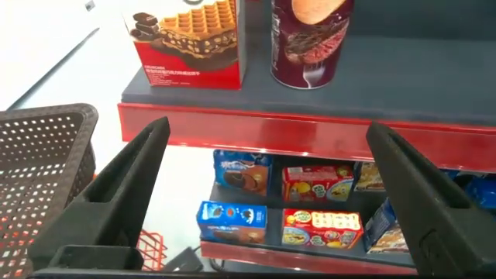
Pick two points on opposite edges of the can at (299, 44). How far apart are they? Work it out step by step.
True span ~ 5.9 cm
Edge pixels: (272, 44), (341, 44)
Span in pixels = 341 - 272 = 69 px
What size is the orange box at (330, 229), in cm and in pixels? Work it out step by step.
True span ~ 14.3 cm
Edge pixels: (283, 226), (362, 231)
Span in pixels = sqrt((362 - 283)**2 + (231 - 226)**2) = 79 px
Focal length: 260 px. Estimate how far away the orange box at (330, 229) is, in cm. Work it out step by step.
Depth = focal length * true span / span in pixels = 260 * 14.3 / 79 = 47.1 cm
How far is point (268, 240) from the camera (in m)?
0.517
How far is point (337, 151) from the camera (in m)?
0.235
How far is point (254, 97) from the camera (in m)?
0.239
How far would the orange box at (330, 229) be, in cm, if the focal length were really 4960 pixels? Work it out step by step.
Depth = focal length * true span / span in pixels = 4960 * 14.3 / 79 = 897.8 cm
